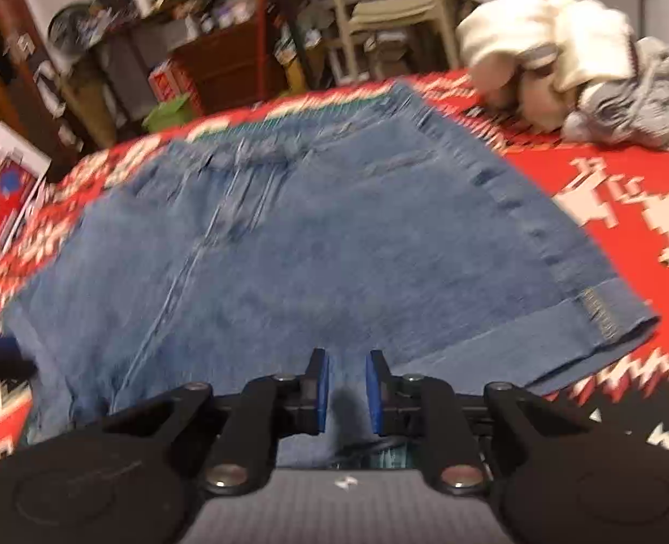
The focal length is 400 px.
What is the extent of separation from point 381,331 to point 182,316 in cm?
13.6

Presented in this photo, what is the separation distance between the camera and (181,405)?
0.253ft

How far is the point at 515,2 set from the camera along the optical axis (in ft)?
0.85

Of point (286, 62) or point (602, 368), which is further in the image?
point (286, 62)

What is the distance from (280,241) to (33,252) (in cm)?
41.6

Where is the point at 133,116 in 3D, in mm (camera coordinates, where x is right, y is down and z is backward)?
(-1343, -1017, -2276)

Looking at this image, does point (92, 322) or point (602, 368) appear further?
point (92, 322)

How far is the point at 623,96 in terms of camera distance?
0.24 m

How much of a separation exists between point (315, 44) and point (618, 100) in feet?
5.22

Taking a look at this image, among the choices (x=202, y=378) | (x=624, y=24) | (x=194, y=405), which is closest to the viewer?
(x=194, y=405)

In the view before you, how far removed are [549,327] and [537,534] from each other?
0.16 metres

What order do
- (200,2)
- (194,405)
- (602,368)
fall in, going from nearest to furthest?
1. (194,405)
2. (602,368)
3. (200,2)

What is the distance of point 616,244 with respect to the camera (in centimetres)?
20.8

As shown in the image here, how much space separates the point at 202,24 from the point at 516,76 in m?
1.82

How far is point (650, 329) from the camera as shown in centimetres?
16.2

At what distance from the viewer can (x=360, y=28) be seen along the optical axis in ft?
3.72

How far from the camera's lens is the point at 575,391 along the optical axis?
160mm

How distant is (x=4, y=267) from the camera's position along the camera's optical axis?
44.9 cm

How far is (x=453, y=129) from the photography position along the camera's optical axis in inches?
12.47

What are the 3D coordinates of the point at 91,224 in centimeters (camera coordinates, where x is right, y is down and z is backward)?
(-28.3, -5.3, -40.2)

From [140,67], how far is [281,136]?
2335 mm

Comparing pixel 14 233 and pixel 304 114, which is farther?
pixel 14 233

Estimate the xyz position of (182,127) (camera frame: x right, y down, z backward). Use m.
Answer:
(-0.244, -0.229, -0.579)
